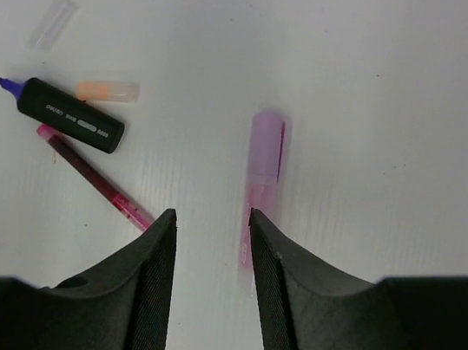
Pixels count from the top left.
Would the pale translucent cap near 124,92 have to move leftward in the image to sit directly above or below the light purple plastic cap near 268,124?
A) yes
B) no
B
For someone looking through this camera's viewfinder, is the pale translucent cap near 124,92 on their left or right?
A) right
B) left
B
